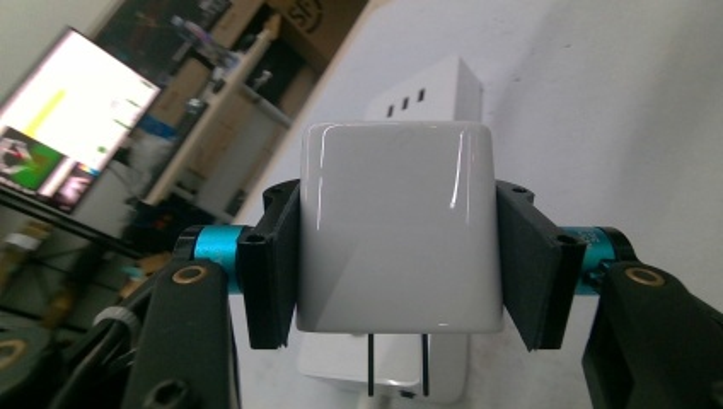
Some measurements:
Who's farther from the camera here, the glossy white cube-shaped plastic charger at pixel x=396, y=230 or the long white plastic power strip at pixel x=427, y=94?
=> the long white plastic power strip
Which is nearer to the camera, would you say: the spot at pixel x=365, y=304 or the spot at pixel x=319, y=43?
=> the spot at pixel x=365, y=304
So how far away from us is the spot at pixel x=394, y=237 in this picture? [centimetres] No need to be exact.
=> 8 cm
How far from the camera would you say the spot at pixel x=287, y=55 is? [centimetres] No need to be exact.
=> 255 cm
